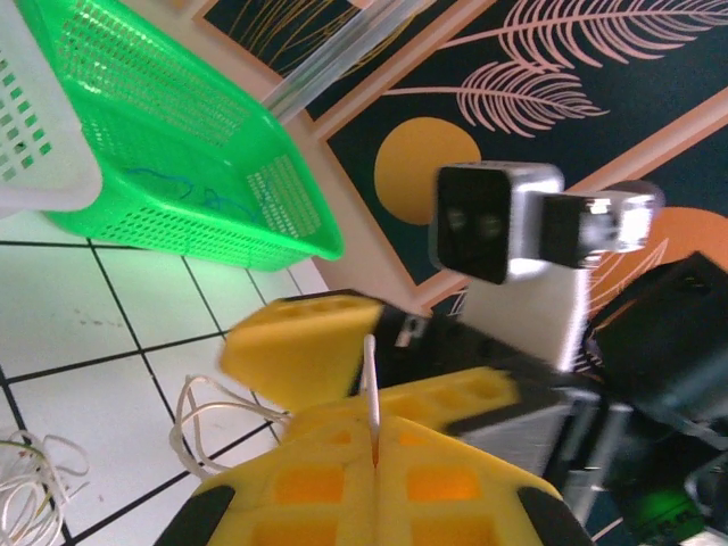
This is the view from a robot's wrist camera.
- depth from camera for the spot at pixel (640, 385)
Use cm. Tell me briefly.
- Around 18.4 cm.
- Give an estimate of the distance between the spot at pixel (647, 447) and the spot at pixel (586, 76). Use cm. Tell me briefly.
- approx 60.9 cm
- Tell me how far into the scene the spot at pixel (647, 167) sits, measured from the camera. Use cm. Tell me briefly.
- It's about 62.8 cm away.
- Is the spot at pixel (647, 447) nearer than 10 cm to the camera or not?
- No.
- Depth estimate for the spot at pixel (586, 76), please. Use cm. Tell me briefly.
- 65.3 cm, roughly.
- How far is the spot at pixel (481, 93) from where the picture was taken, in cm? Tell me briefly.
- It's 70.8 cm away.
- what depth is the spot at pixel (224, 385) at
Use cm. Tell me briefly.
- Somewhere near 41.2 cm.
